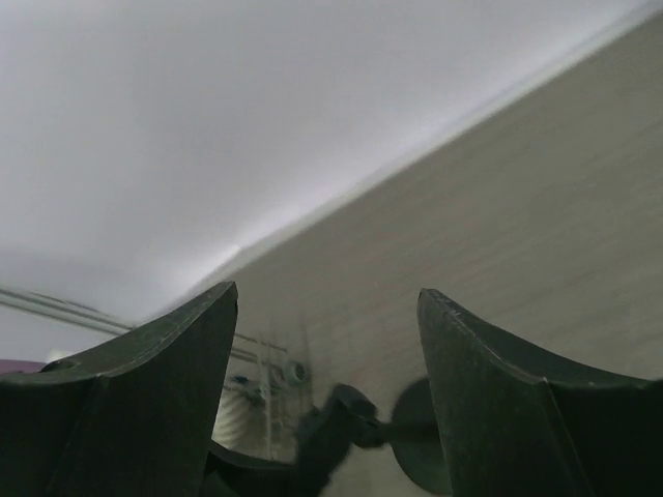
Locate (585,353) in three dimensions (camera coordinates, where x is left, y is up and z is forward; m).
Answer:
(-0.230, -0.096, 0.366)

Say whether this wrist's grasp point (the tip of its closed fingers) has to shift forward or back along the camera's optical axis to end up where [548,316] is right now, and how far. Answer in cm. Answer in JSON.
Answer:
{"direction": "forward", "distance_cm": 24.8}

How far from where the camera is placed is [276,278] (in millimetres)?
684

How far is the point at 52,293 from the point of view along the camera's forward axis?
0.842 m

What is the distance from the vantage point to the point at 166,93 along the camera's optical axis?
514 millimetres

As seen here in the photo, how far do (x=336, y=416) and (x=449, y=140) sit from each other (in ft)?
1.453

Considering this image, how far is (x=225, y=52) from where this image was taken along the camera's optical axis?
480 mm

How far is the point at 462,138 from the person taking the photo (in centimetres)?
55.9

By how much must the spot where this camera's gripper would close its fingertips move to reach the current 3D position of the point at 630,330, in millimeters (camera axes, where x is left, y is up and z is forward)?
(-264, -55, 202)

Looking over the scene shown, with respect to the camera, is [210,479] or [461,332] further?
[210,479]

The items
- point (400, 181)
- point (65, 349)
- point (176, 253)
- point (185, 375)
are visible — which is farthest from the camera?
point (65, 349)

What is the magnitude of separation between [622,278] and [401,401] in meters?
0.253

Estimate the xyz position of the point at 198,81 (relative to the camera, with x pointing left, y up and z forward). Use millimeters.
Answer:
(169, 210, 506)

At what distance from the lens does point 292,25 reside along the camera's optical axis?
0.466 m

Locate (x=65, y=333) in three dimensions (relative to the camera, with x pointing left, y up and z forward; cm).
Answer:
(57.2, -18.4, 86.0)

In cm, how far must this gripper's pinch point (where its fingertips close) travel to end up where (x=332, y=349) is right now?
41.6

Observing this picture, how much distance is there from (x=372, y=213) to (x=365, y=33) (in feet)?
0.791

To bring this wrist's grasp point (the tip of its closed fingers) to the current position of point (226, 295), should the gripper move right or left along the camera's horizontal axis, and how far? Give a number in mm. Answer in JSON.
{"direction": "left", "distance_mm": 33}

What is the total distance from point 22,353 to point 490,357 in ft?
3.154

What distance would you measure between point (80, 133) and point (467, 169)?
521 mm

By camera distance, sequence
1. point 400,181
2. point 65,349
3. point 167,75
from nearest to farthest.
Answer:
1. point 167,75
2. point 400,181
3. point 65,349

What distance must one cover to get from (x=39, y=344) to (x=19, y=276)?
0.143 m

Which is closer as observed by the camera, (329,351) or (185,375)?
(185,375)

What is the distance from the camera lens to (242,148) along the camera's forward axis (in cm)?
60.3

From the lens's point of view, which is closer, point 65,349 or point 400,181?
point 400,181

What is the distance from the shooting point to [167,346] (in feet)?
0.291

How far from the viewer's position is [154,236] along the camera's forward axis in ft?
2.425
